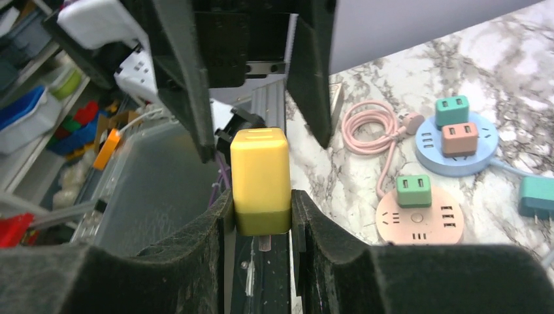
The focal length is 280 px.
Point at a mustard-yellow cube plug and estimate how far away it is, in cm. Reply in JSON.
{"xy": [260, 169], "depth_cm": 12.1}
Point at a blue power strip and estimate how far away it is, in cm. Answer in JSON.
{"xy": [456, 167], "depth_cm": 40.0}
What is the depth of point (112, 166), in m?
0.848
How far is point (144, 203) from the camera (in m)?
0.678
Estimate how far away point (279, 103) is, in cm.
70.0
